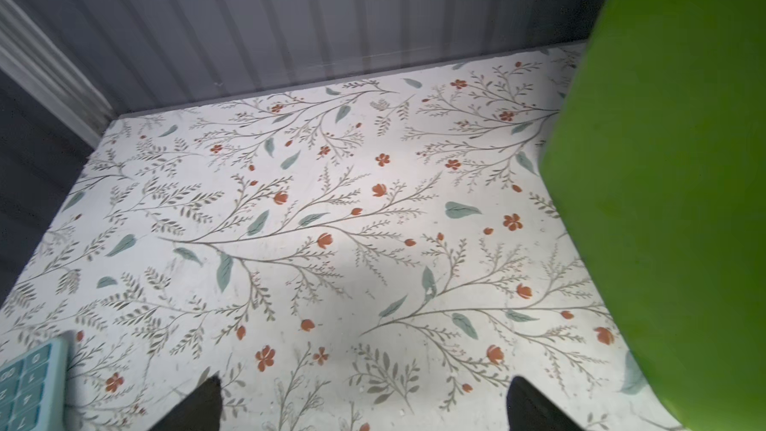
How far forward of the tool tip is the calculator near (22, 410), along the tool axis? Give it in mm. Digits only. 76
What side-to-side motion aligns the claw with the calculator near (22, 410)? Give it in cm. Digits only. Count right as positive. -25.0
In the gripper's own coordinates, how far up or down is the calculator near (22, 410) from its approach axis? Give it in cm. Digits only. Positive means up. -11.9
